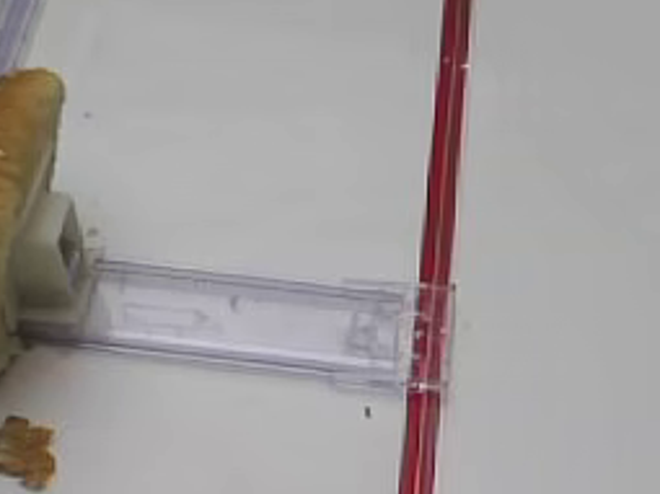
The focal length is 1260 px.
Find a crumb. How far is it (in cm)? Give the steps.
Location: (11, 451)
Edge pixels: (7, 478), (24, 418)
Size in pixels = sqrt((24 - 7)**2 + (478 - 418)**2) = 62 px
True size ~ 1.5 cm
Distance = focal length * true size / size in pixels = 1260 * 1.5 / 62 = 30.5 cm
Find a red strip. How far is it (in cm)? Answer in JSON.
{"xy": [433, 249], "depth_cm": 34.0}
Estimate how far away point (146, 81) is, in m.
0.37
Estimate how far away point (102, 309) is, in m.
0.33
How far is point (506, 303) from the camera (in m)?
0.33
